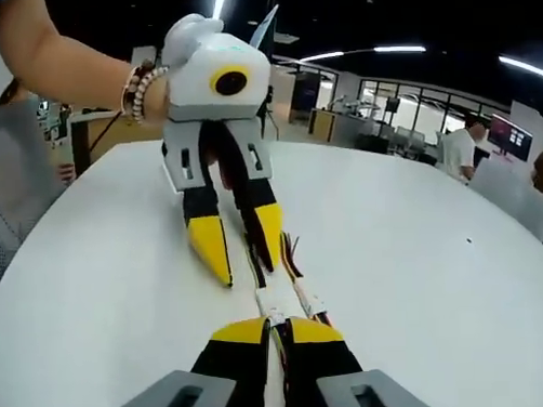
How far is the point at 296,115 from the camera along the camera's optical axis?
18.361 feet

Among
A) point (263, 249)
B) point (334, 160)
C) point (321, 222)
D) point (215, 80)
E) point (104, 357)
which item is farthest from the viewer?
point (334, 160)

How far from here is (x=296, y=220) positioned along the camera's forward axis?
0.819 ft

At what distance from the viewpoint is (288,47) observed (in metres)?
5.136

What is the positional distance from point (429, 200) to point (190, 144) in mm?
462

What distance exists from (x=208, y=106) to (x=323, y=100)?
6.385 metres

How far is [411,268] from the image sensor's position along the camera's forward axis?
0.633 ft

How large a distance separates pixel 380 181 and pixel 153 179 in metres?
0.428

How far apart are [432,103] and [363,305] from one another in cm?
666.3

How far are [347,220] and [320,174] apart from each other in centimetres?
16.1

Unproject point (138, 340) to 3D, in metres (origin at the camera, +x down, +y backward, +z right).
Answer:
(0.078, -0.099, -0.078)

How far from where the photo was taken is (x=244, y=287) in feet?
0.504

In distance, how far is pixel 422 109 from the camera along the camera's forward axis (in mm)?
4773

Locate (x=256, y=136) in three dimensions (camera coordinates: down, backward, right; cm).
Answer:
(-5.7, -19.0, -1.2)

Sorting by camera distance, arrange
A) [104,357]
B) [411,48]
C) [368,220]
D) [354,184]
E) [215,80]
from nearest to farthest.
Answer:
1. [104,357]
2. [215,80]
3. [368,220]
4. [354,184]
5. [411,48]

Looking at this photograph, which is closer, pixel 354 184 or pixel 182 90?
pixel 182 90

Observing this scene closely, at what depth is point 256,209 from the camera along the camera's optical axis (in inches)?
6.47

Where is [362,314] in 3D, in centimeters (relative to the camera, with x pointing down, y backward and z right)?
(7.9, -14.1, 6.6)

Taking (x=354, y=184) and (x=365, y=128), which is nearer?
(x=354, y=184)

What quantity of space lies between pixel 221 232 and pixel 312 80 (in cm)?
625.8

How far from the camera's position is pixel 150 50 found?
4.327 m

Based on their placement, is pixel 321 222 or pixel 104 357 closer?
pixel 104 357

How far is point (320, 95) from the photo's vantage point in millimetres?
5685
